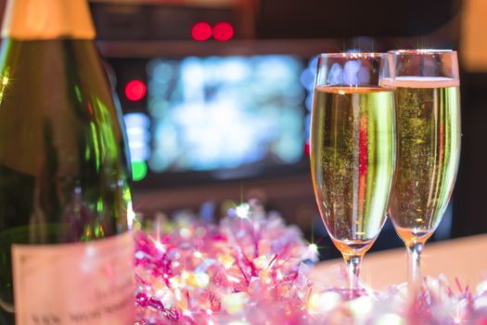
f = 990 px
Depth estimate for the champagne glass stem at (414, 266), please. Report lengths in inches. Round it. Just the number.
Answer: 27
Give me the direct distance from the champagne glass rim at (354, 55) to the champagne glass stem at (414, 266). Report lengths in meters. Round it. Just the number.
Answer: 0.15
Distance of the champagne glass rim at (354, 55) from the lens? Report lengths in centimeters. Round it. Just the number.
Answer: 64
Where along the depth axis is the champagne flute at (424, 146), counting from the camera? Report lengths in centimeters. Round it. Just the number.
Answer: 67
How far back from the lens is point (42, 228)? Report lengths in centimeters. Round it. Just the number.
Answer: 57
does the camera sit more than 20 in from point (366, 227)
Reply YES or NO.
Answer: YES
